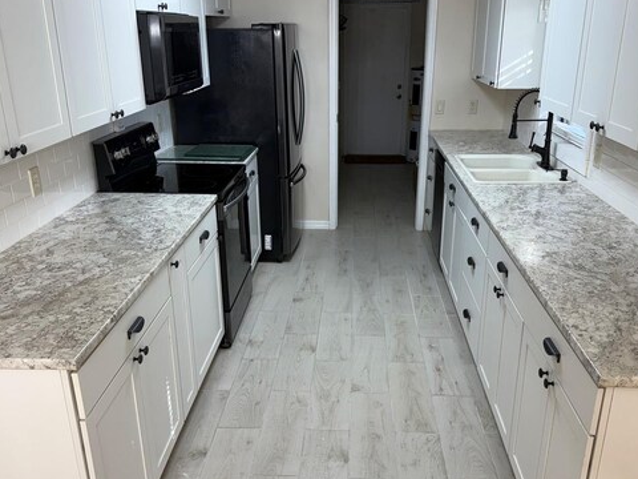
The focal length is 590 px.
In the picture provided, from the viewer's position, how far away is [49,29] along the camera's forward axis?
2112 mm

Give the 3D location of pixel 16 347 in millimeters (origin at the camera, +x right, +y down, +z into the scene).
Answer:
(-807, 290, 1586)

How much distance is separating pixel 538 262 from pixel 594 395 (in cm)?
75

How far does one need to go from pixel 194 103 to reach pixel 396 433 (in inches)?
108

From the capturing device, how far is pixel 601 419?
4.85 ft

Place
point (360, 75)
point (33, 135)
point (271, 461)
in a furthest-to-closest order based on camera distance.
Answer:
point (360, 75)
point (271, 461)
point (33, 135)

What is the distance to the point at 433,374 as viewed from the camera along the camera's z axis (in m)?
3.12

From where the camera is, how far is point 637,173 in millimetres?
2542

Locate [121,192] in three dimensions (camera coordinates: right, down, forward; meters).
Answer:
(-1.04, -0.25, 3.14)

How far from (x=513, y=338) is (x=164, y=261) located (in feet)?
4.56

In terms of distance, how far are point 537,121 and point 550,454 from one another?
2758 millimetres

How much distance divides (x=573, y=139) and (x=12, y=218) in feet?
9.34

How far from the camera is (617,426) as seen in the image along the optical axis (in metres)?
1.48

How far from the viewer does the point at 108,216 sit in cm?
271

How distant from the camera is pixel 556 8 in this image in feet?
9.65

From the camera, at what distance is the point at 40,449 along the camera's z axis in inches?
64.7

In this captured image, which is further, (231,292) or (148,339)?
(231,292)

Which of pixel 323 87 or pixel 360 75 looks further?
pixel 360 75

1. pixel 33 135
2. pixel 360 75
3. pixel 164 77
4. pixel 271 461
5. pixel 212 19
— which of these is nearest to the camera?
pixel 33 135

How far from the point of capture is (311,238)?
17.1 feet

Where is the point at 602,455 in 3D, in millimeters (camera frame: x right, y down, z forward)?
(750, 571, 1509)

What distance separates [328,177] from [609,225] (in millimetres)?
3029

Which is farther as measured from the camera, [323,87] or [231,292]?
[323,87]
